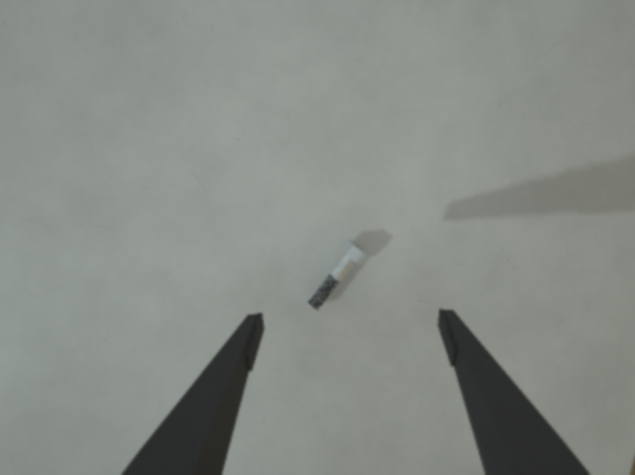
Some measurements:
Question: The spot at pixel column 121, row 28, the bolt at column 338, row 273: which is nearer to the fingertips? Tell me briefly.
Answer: The bolt at column 338, row 273, it's closer.

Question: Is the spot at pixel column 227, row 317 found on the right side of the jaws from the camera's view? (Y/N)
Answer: N

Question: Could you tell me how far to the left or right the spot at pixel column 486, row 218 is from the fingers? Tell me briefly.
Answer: Maybe 8.0 cm right.

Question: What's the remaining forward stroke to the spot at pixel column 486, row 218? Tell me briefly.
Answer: I'd say 7.7 cm.

